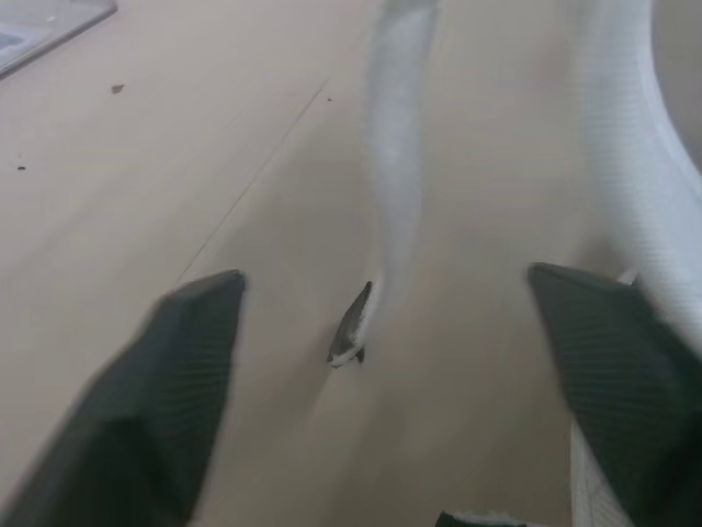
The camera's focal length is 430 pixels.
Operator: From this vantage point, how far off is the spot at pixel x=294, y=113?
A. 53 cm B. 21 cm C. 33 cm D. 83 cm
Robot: B
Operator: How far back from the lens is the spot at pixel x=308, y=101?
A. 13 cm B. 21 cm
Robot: B
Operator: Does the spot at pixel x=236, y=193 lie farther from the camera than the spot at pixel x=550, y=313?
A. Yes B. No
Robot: A
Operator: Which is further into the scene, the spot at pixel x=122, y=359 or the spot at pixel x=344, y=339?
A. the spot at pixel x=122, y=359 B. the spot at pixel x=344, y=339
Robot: B
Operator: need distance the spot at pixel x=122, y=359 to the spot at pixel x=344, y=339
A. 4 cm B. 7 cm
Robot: B
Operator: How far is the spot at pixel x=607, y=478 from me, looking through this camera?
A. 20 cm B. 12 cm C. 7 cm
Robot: C
